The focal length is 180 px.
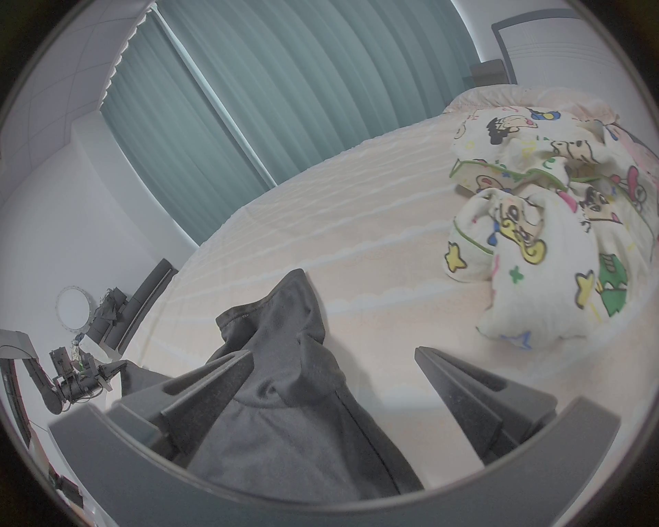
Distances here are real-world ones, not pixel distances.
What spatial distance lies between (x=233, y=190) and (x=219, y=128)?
0.59 metres

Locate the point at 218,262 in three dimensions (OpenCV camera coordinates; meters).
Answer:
(-0.352, -0.004, 0.511)

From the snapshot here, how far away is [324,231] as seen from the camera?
29.0 centimetres

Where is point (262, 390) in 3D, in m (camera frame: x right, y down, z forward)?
(-0.055, 0.106, 0.124)

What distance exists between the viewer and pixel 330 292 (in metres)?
0.18

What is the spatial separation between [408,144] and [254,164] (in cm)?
133.0

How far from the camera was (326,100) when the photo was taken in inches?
36.85

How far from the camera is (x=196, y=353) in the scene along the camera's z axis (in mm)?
223

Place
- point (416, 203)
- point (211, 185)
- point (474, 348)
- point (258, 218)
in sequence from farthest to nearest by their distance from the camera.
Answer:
point (211, 185) → point (258, 218) → point (416, 203) → point (474, 348)

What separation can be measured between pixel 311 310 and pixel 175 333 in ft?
1.30

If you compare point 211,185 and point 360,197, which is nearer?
point 360,197

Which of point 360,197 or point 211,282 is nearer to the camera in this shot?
point 360,197

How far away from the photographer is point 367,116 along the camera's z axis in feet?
3.21

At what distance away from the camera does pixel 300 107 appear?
986 mm

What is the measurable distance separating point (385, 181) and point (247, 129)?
141.9 centimetres

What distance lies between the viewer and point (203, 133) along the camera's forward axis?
1.16 meters

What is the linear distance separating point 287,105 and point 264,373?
4.907 ft

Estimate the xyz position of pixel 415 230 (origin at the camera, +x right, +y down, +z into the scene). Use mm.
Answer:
(96, -37, 185)

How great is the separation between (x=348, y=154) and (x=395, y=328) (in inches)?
33.33

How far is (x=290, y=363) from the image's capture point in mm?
129

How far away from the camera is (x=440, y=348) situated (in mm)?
97

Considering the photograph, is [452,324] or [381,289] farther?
[381,289]

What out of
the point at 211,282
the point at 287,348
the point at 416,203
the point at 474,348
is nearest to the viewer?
the point at 474,348
